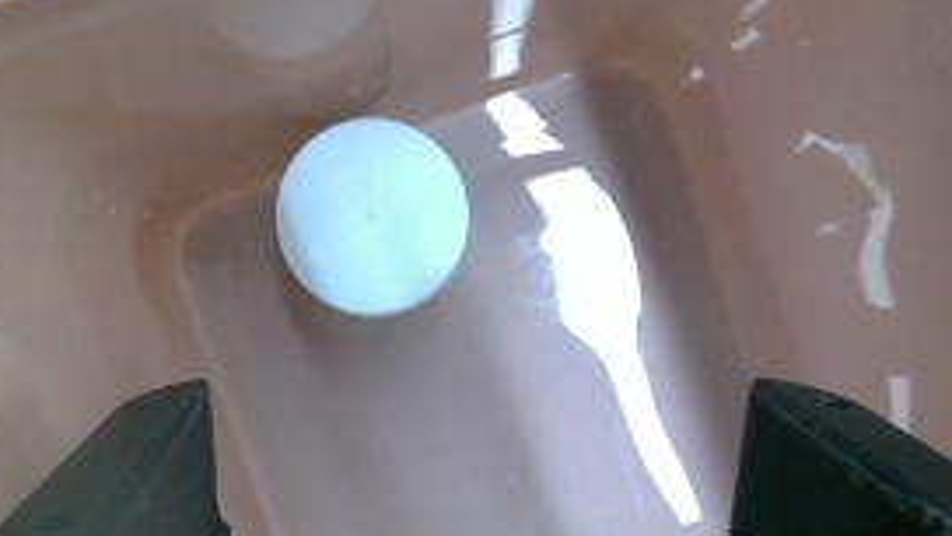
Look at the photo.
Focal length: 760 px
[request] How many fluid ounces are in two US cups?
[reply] There are 16 US fluid ounces in two US cups.
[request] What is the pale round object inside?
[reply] It is inside a shiny brown container.
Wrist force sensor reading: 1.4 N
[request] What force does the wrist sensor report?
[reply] The wrist sensor reports a force of 1.4 N.
[request] Would you mind estimating how wide the ball at (372, 215) is?
[reply] 4 centimeters
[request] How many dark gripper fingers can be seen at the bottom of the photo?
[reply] Two dark gripper fingers can be seen.
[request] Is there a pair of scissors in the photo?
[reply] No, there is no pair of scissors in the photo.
